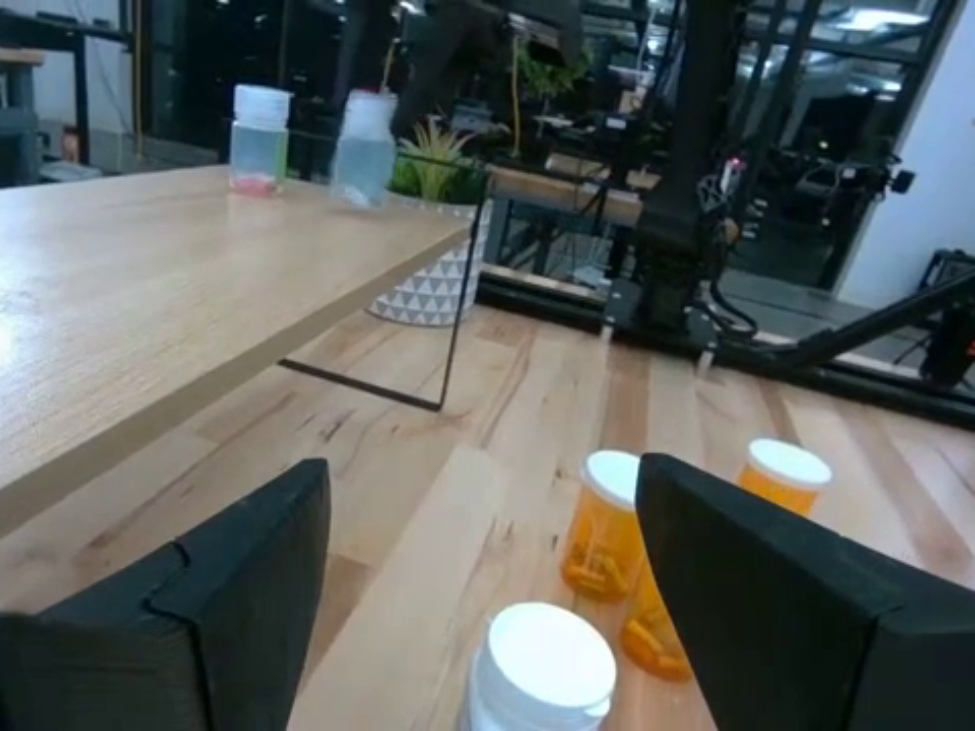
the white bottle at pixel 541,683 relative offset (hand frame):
right by 2 centimetres / down by 9 centimetres / forward by 5 centimetres
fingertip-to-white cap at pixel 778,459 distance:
33 centimetres
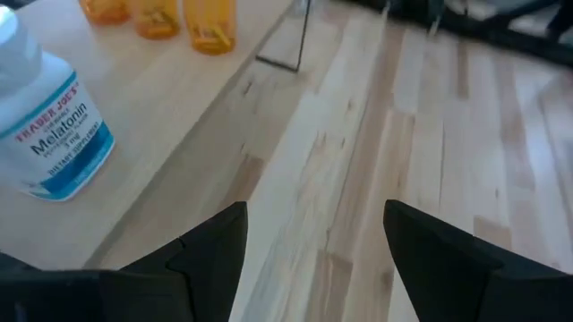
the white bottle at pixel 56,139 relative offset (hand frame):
left by 12 centimetres / up by 2 centimetres / forward by 3 centimetres
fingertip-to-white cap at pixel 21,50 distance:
13 centimetres
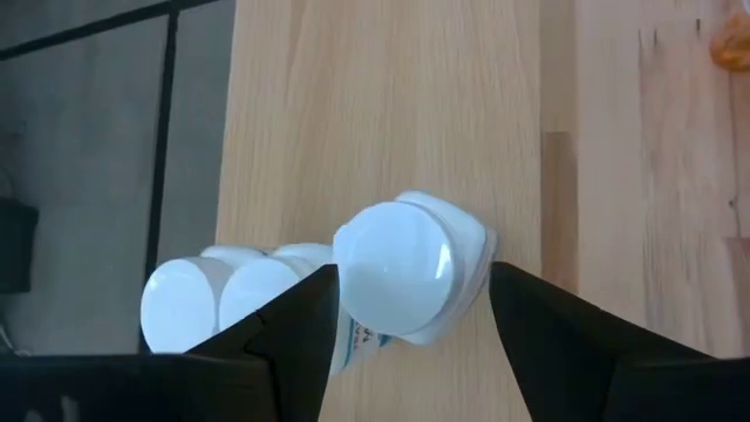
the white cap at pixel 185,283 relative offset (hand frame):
left by 8 centimetres / down by 2 centimetres / forward by 3 centimetres
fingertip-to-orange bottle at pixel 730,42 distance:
32 centimetres
